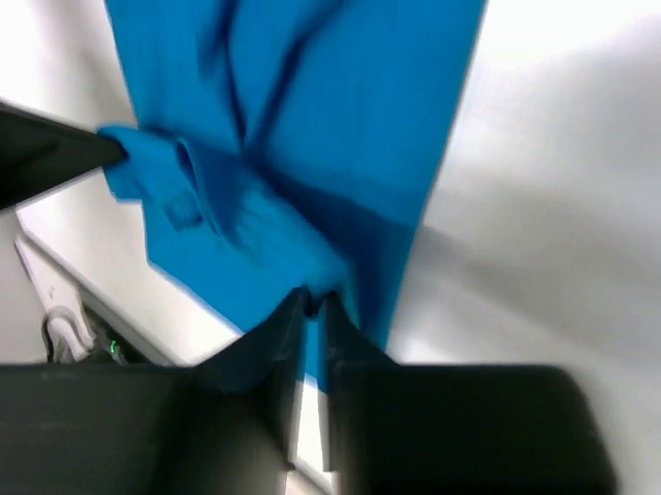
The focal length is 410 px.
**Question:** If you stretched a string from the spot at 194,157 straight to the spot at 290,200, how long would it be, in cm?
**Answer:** 5.8 centimeters

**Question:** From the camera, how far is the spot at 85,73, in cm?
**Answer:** Its depth is about 32.4 centimeters.

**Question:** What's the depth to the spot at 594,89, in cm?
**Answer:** The spot at 594,89 sits about 13.5 centimeters away.

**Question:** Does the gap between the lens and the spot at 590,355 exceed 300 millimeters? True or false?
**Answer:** False.

